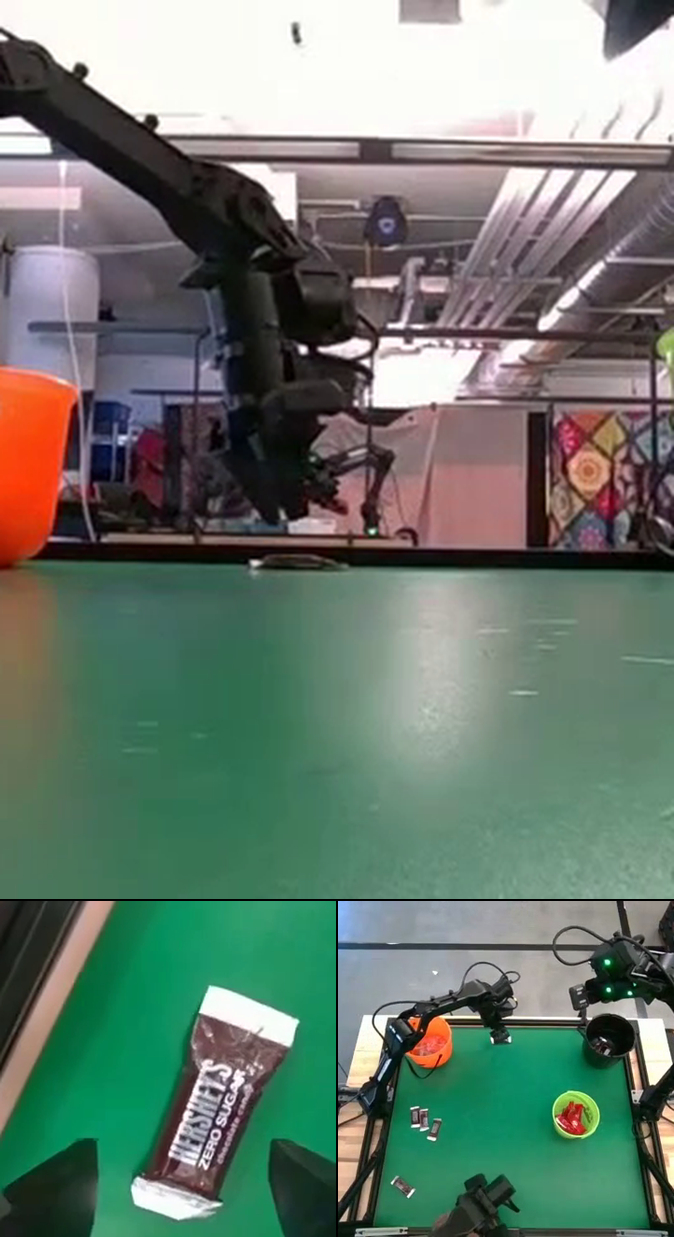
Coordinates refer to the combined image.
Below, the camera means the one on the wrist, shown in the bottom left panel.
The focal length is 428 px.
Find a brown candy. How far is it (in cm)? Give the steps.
Location: (212, 1103)
Endpoints: (173, 1217), (254, 1001)
Size in the image = √((254 - 173)² + (1217 - 1001)²) = 231 px
True size ≈ 7.8 cm
Distance from the camera = focal length × true size / size in the image = 428 × 7.8 / 231 = 14.5 cm
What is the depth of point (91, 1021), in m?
0.139
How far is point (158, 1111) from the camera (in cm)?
14.5
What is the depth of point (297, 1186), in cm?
9.0
